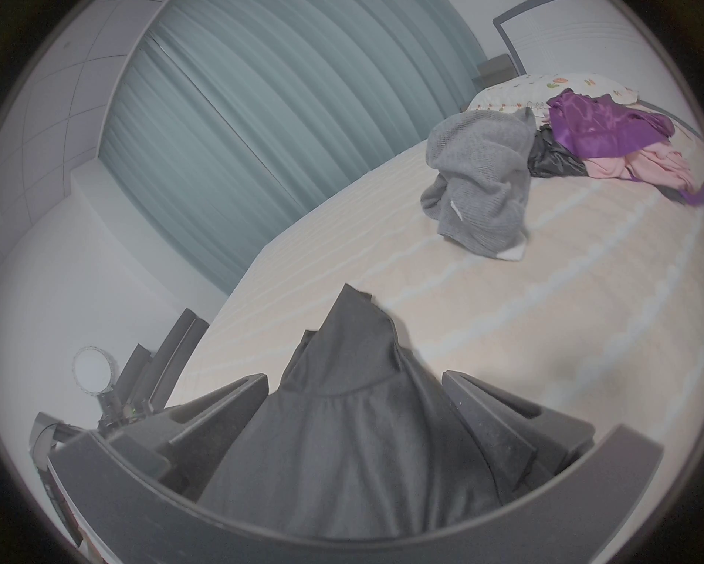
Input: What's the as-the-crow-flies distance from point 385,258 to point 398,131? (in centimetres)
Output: 121.0 cm
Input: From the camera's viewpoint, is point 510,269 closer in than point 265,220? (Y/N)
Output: Y
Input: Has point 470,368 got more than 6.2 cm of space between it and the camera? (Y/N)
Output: Y
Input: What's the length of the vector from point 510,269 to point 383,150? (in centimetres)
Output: 128.5 cm
